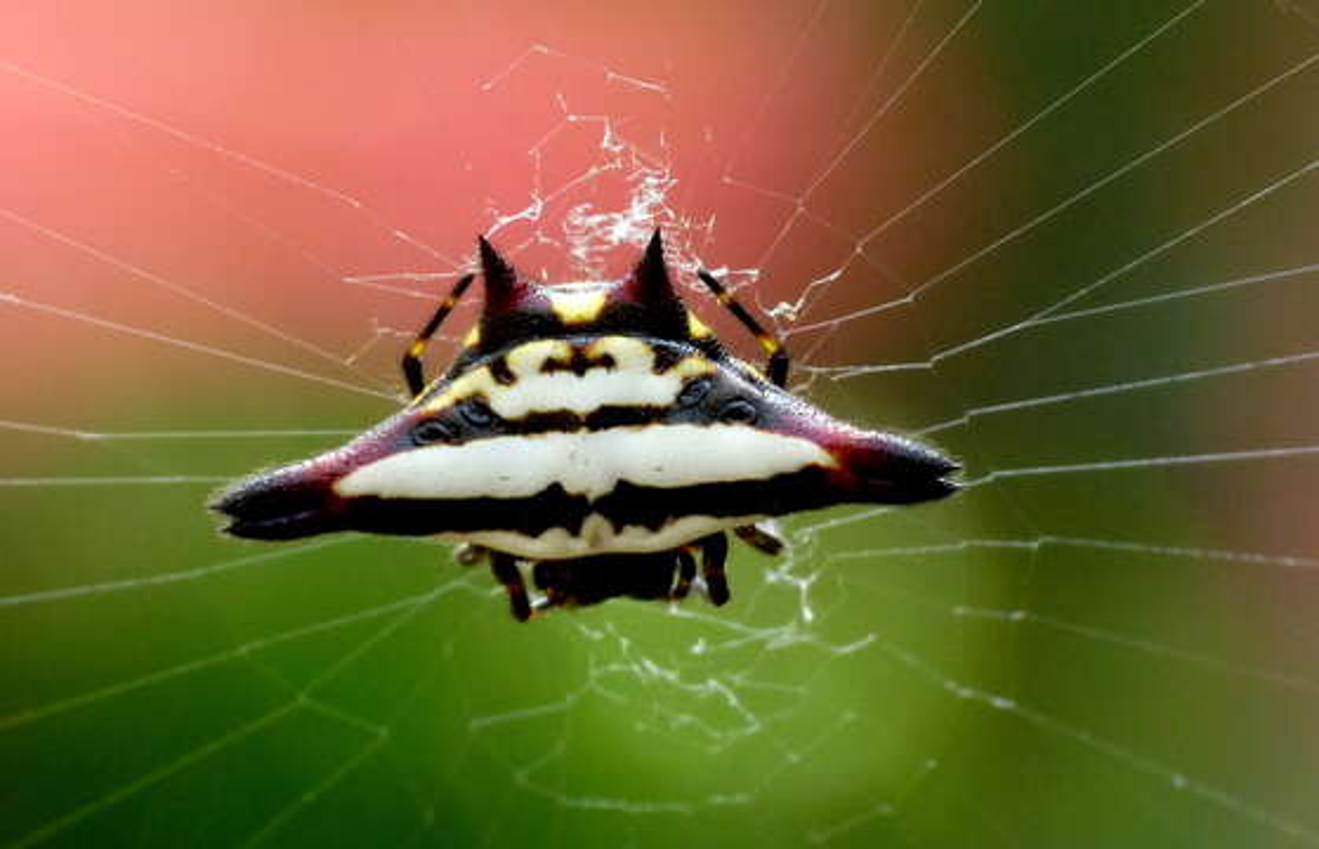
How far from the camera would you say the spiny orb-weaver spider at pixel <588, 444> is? 38 mm
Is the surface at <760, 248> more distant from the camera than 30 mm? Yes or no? yes
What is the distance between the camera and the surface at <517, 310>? 40 mm
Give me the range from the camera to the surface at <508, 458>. 39 mm
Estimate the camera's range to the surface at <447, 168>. 56 mm
